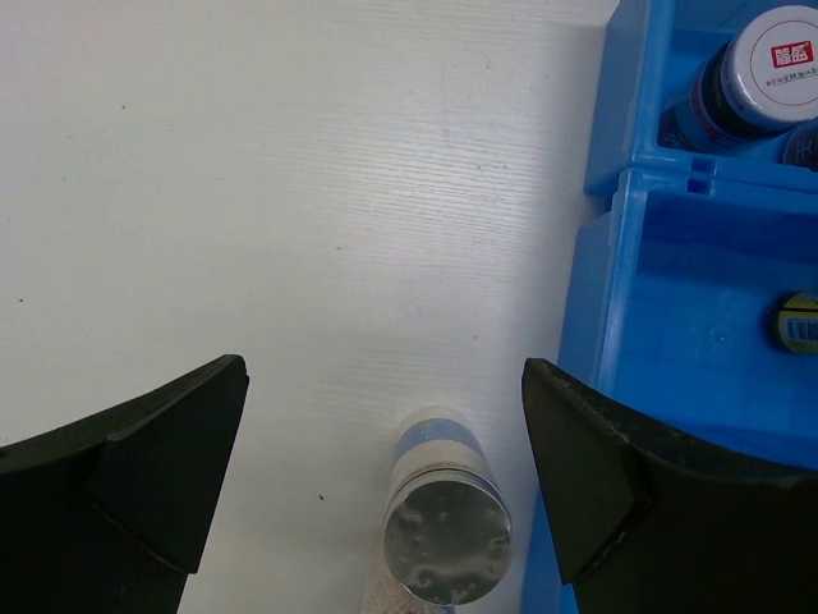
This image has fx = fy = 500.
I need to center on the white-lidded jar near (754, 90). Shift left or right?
right

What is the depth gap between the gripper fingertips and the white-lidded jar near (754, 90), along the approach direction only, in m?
0.172 meters

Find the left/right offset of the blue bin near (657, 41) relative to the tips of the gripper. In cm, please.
right by 13.3 centimeters

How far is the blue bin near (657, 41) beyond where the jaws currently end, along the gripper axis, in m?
0.181 meters

